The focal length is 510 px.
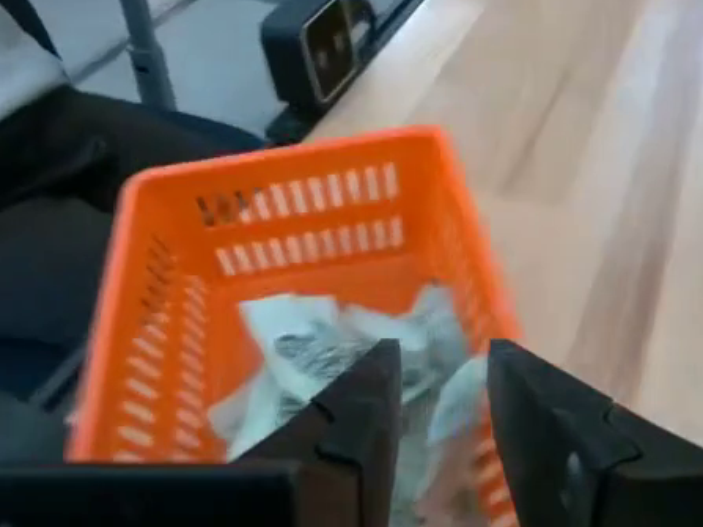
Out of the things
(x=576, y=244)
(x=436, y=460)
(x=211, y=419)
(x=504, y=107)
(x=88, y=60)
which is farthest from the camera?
(x=88, y=60)

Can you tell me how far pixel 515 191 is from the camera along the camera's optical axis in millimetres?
231

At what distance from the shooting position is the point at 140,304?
163mm

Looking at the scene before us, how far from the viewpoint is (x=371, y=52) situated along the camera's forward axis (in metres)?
0.315

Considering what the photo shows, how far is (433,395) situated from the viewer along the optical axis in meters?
0.153

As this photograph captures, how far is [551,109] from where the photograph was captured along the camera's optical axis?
0.263 m

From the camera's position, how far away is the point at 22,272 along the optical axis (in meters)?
0.479

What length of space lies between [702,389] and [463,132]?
160mm

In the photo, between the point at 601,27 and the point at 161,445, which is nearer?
the point at 161,445

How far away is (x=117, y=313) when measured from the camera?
150 millimetres

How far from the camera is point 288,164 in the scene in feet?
0.603

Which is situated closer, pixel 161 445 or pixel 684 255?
pixel 161 445

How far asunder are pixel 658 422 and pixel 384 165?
129 millimetres

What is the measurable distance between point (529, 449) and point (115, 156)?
58.7 cm

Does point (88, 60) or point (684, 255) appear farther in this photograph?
point (88, 60)

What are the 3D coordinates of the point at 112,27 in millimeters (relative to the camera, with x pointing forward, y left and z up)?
(1777, 790, 785)

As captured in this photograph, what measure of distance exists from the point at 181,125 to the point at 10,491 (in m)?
0.637

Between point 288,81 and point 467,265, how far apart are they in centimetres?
16.2

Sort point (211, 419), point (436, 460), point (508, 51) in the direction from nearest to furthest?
1. point (436, 460)
2. point (211, 419)
3. point (508, 51)

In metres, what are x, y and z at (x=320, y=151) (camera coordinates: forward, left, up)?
(0.182, 0.011, 0.039)

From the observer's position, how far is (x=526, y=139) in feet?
0.825

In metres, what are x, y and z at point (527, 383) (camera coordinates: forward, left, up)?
(0.080, -0.029, -0.019)

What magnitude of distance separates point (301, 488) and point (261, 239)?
17.5 centimetres
